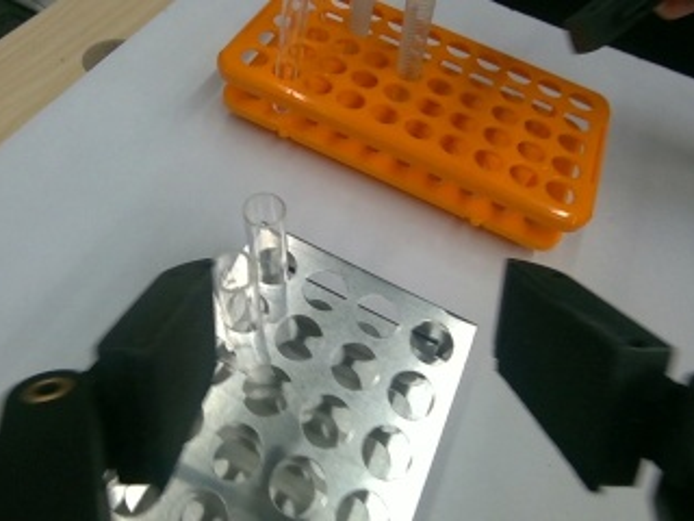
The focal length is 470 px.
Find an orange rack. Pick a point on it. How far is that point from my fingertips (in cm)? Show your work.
Where the fingertips would meet: pixel (354, 292), depth ≈ 11.4 cm
Orange rack: pixel (478, 135), depth ≈ 28.7 cm
Ahead = object depth − fingertip depth = 28.7 − 11.4 = 17.3 cm
Right of the fingertips ≈ 9.0 cm
Down from the fingertips ≈ -8.4 cm
Distance = √(ahead² + right² + down²) = √(17.3² + 9.0² + (-8.4)²) = 21.2 cm
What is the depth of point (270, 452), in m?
0.16
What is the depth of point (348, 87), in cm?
29.0
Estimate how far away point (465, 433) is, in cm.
24.6
